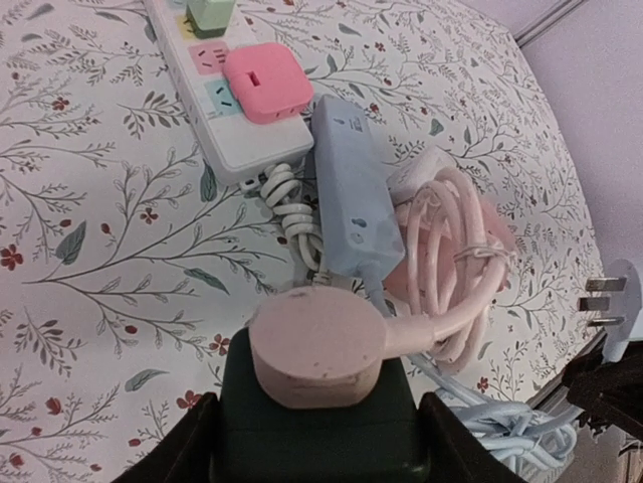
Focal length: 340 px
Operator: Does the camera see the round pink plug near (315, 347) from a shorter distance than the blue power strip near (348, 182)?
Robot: yes
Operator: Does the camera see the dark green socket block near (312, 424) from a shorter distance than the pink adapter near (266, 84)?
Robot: yes
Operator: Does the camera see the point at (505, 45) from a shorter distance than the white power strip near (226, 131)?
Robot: no
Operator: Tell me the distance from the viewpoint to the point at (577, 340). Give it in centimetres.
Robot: The camera is 42.7cm from the point at (577, 340).
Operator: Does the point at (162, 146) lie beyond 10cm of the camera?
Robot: yes
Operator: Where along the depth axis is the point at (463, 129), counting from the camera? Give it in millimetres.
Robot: 408mm or so.
